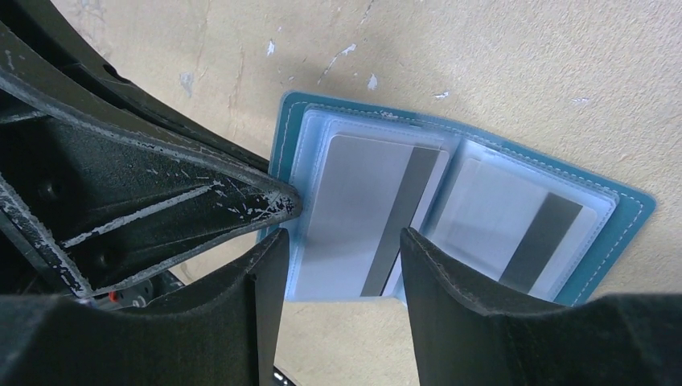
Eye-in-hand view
Operator: How big is the sideways gap from the hand to the blue card holder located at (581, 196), and which way, in mm? Answer in JSON. Count left as positive.
Robot: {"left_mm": -90}
